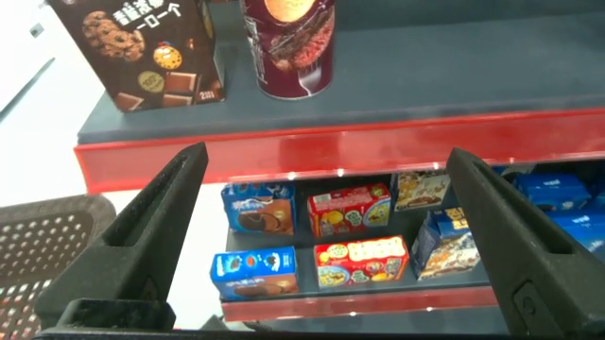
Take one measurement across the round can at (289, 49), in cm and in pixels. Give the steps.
Real span ≈ 6.2 cm
Opposite edges: (250, 49), (332, 49)
Span in the image = 332 − 250 = 82 px
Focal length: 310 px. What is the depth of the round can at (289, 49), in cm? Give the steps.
Depth = focal length × real span / span in the image = 310 × 6.2 / 82 = 23.4 cm
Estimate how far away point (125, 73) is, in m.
0.230
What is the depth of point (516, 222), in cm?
8.8
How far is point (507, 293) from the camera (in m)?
0.090
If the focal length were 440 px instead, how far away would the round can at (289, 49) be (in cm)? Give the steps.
Depth = focal length × real span / span in the image = 440 × 6.2 / 82 = 33.3 cm
